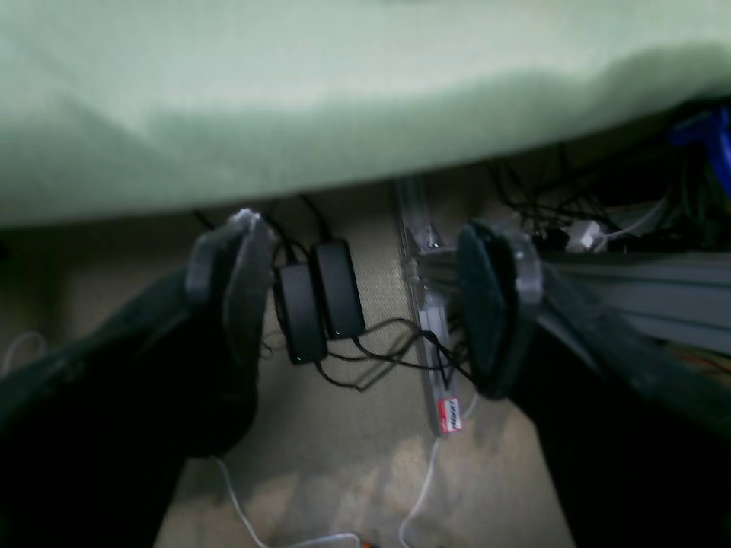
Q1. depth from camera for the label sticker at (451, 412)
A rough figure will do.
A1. approx. 98cm

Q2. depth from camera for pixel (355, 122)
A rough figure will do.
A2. approx. 15cm

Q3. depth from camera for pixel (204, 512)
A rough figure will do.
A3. approx. 90cm

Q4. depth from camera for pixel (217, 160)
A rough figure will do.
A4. approx. 15cm

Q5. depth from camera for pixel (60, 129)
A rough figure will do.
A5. approx. 13cm

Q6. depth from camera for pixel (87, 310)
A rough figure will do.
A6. approx. 83cm

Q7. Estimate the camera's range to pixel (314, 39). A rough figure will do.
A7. approx. 15cm

